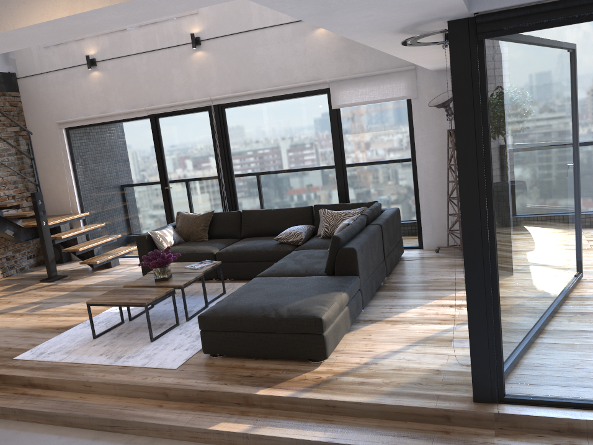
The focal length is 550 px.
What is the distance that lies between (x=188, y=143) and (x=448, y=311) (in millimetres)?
4508

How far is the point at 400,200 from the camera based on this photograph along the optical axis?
22.0 feet

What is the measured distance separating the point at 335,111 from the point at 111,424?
4.46 meters

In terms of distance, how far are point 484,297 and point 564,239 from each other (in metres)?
0.49

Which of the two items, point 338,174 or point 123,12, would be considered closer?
point 123,12

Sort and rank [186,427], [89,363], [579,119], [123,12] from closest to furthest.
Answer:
[123,12]
[579,119]
[186,427]
[89,363]

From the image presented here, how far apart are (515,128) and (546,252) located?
0.66 meters

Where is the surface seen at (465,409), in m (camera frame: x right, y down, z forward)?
(0.93, 1.03, 3.02)

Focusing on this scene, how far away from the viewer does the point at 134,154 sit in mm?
7941

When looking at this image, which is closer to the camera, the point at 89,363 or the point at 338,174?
the point at 89,363

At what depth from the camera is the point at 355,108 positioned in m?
6.68

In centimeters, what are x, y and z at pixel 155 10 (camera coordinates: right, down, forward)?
(-64, -96, 251)

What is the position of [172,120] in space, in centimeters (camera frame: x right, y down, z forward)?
(-172, -141, 762)

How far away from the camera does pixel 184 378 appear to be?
384cm

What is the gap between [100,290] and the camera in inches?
258

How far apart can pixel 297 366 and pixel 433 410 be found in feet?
3.48

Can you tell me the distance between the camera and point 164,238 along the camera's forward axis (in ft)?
21.9

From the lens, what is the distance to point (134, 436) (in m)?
3.54

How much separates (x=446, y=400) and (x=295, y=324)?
1.13 meters

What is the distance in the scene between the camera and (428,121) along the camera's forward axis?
6.33 m

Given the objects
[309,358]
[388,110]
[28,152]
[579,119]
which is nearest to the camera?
[579,119]

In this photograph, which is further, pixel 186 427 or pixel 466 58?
pixel 186 427

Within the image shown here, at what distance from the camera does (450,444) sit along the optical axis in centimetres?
289
